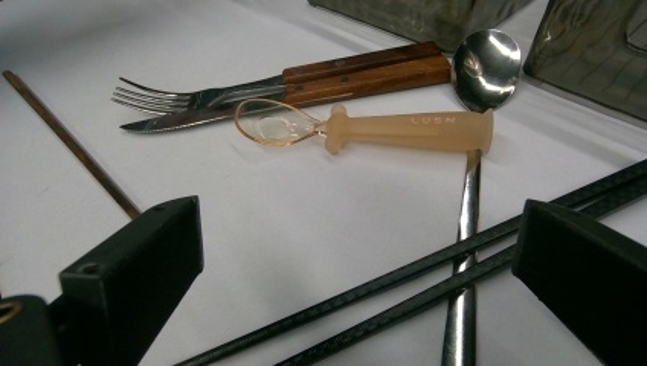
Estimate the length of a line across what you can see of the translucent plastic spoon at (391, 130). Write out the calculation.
Physical span ≈ 13.8 cm
Opposite edges: (235, 123), (492, 135)
Apparent span = √((492 - 235)² + (135 - 123)²) = 257 px
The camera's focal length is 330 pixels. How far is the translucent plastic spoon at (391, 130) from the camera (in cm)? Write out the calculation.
Distance = focal length · physical span / apparent span = 330 · 13.8 / 257 = 17.7 cm
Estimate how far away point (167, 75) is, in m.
0.246
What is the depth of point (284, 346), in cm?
11.8
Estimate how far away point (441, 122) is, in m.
0.152
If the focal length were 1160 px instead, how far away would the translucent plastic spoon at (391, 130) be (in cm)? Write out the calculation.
Distance = focal length · physical span / apparent span = 1160 · 13.8 / 257 = 62.3 cm
